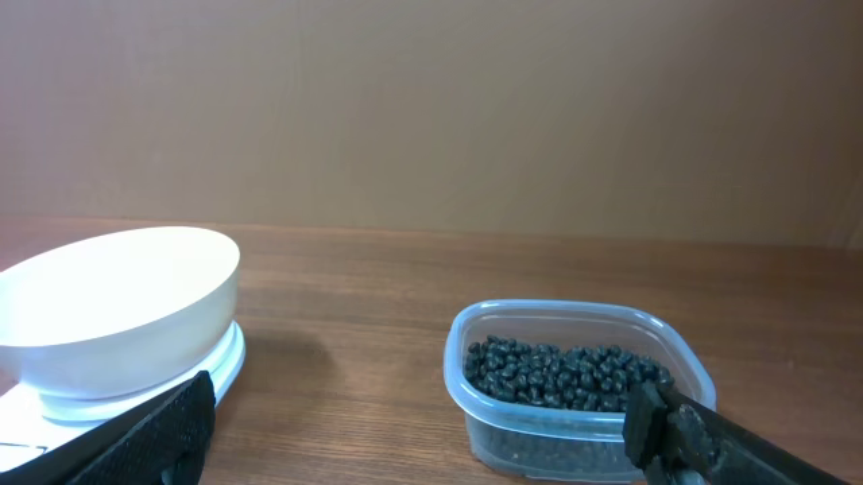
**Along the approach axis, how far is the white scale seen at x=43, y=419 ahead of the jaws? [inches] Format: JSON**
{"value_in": 5.7}

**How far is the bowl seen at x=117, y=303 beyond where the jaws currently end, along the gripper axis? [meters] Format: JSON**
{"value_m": 0.244}

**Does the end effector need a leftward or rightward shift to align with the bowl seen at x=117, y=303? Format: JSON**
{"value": "left"}

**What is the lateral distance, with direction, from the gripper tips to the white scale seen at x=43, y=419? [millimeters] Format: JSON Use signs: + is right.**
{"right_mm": -263}

